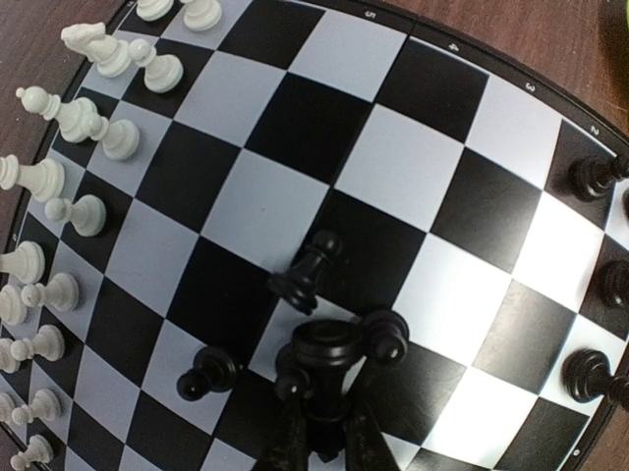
the board located at (x=413, y=177) distance from lens = 9.8 cm.
lens-to-surface at (x=427, y=27) distance = 10.0 cm.
the surface at (x=65, y=339) depth value = 10.7 cm.
line length the board located at (x=413, y=177) to the surface at (x=450, y=127) = 2.2 cm.
the surface at (x=384, y=279) range from camera = 9.7 cm.
